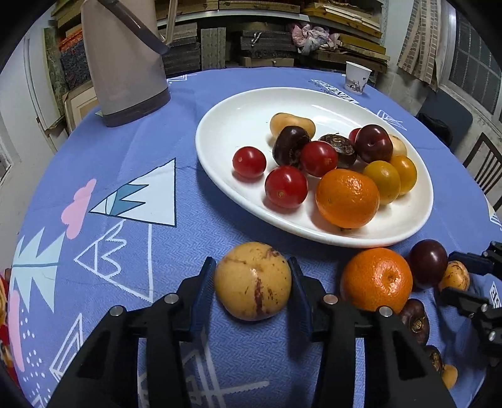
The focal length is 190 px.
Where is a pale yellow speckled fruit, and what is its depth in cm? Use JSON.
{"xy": [253, 281], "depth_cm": 9.1}
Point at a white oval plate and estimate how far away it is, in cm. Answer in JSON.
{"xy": [238, 116], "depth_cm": 21.6}
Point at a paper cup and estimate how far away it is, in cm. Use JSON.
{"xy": [358, 77], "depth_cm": 34.8}
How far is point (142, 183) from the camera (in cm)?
17.5
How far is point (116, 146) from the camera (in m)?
0.225
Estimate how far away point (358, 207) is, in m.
0.108
